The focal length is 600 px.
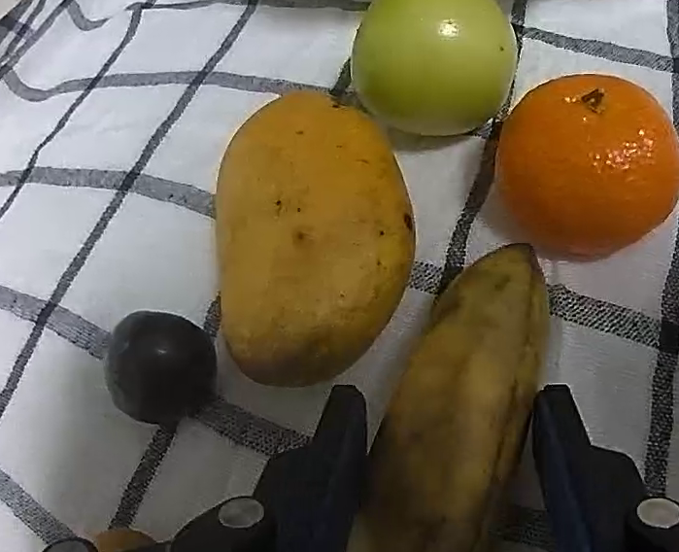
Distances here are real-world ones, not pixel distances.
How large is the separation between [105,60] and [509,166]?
0.20 m

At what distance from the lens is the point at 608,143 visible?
122 millimetres

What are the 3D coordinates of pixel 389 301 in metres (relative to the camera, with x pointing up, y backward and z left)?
(-0.006, -0.132, -0.011)

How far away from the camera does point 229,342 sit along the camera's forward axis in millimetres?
133

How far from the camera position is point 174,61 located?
0.23m

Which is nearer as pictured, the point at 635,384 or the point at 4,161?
the point at 635,384

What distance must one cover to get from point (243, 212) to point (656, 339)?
4.06 inches

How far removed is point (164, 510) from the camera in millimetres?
138

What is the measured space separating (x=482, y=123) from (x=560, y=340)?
6.8cm

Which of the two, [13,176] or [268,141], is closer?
[268,141]

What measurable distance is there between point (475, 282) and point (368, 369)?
0.04m

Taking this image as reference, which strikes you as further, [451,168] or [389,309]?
[451,168]

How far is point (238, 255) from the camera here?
13.6cm

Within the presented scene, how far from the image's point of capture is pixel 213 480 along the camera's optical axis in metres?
0.14

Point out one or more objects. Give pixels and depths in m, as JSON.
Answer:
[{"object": "orange", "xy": [590, 164], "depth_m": 0.123}, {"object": "dark plum", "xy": [160, 368], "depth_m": 0.139}, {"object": "spotted banana", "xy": [457, 465], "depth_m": 0.104}, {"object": "mango", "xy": [311, 232], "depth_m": 0.130}, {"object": "green apple", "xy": [434, 52], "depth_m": 0.147}]

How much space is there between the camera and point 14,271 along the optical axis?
194 mm

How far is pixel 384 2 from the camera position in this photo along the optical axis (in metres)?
0.15

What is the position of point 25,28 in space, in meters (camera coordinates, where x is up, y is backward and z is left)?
(0.135, -0.288, 0.186)
